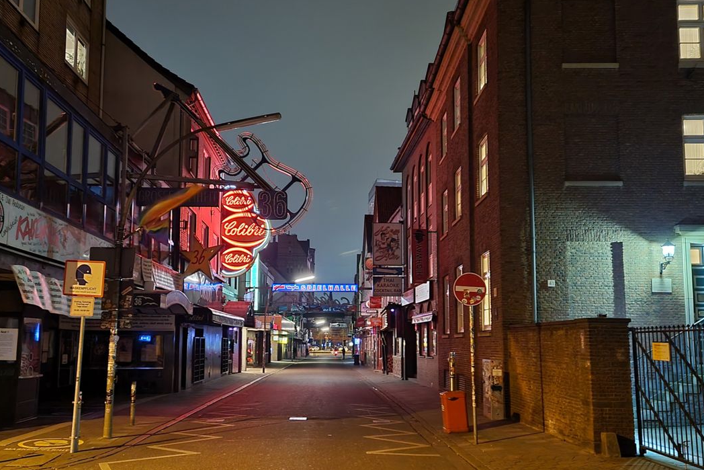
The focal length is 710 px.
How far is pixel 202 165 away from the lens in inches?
1369

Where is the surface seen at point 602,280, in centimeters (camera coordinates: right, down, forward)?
(620, 112, 1773)

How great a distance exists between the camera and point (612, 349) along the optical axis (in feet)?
39.5

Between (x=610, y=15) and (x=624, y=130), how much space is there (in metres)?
3.15

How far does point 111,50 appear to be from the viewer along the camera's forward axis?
28.4m

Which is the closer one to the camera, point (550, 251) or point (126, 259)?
point (126, 259)

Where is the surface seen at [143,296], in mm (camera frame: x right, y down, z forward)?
(-6054, 1774, 20419)

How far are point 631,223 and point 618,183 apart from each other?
3.47ft

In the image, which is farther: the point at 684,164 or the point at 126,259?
the point at 684,164

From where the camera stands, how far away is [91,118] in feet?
58.0

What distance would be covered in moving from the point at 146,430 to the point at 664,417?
36.3 feet

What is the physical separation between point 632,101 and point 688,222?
3.39 metres

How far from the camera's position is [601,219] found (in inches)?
711

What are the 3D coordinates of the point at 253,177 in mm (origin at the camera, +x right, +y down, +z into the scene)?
(-3151, -1848, 22574)

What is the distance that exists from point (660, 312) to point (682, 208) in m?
2.76

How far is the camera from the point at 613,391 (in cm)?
1199

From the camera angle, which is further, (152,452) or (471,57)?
(471,57)

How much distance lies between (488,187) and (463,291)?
5917 millimetres

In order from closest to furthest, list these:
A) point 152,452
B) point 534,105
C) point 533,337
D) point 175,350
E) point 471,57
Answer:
1. point 152,452
2. point 533,337
3. point 534,105
4. point 471,57
5. point 175,350

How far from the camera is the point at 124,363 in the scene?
82.5 ft

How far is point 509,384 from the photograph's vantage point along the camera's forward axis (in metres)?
17.1

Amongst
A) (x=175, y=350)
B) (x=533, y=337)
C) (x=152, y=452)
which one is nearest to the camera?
(x=152, y=452)

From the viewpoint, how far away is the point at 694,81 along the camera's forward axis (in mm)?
18664
